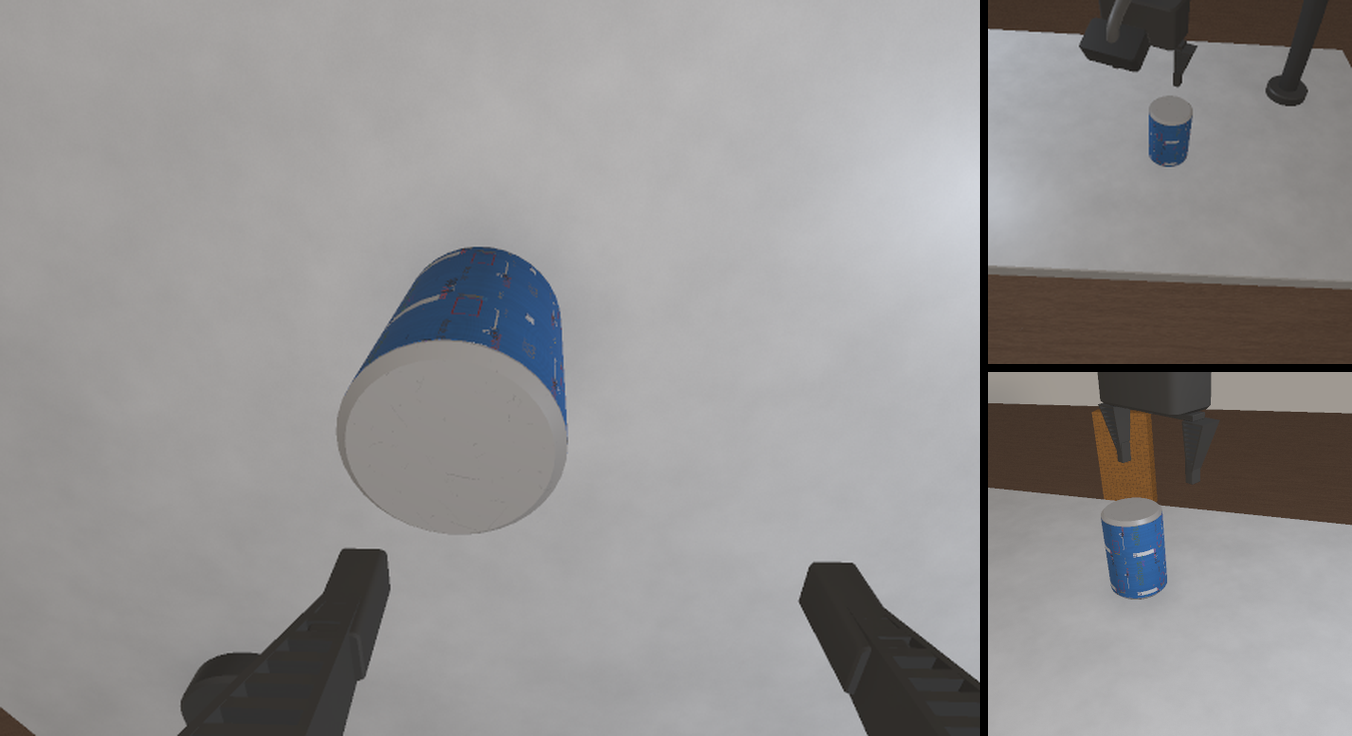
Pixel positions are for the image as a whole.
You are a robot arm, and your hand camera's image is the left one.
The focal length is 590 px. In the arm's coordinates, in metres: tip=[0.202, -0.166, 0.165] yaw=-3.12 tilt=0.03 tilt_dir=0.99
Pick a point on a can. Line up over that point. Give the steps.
Can: pixel (461, 397)
Where the gripper would land: (571, 309)
Gap right in the picture ≈ -0.037 m
Gap up in the picture ≈ 0.014 m (measured parallel to the ground, though from here the point appears below the landing spot)
Picture right, in the arm's axes = (cos(yaw), sin(yaw)) = (cos(-3.12), sin(-3.12)) = (-1.000, -0.022)
Picture up, in the arm's axes = (-sin(yaw), cos(yaw)) = (0.022, -1.000)
Move = gap right × picture right + gap up × picture up = -0.037 × (-1.000, -0.022) + 0.014 × (0.022, -1.000) = (0.037, -0.013) m
New position = tip + move = (0.202, -0.166) + (0.037, -0.013) = (0.239, -0.179) m
Length of the move = √(0.037² + (-0.013)²) = 0.039 m
Lined up before the move (within 0.02 m)? 0.039 ≥ 0.02, so no
